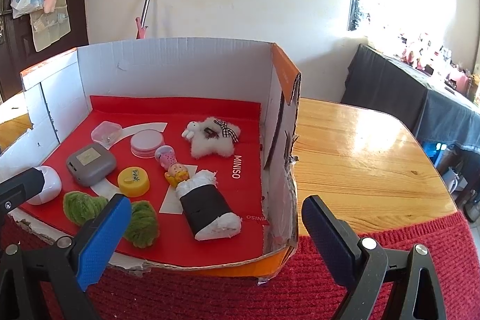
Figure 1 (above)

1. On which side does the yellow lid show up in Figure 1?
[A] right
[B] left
B
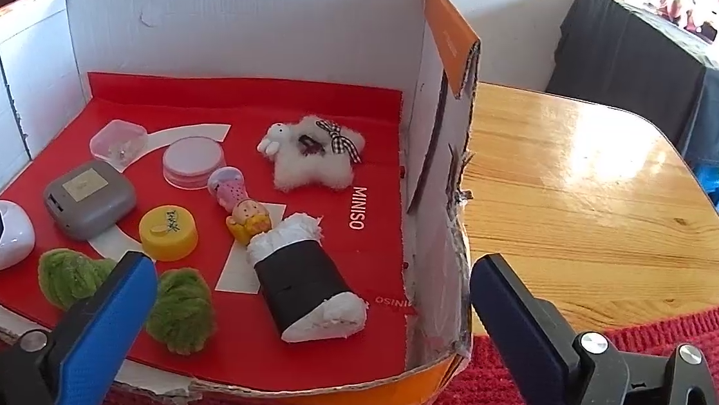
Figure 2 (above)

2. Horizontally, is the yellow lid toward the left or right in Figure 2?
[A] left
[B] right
A
